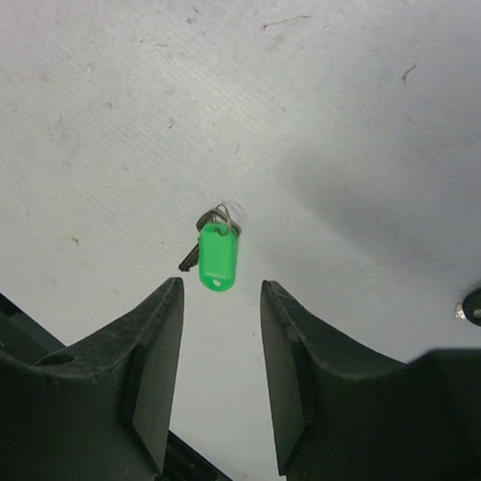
Determine the left-right offset of the green key @ (216, 241) from the fingertips. (Unit: millimetres) left by 4
How much farther forward along the gripper's pointing direction is the green key @ (216, 241) than the fingertips? (Unit: millimetres) Number only. 65
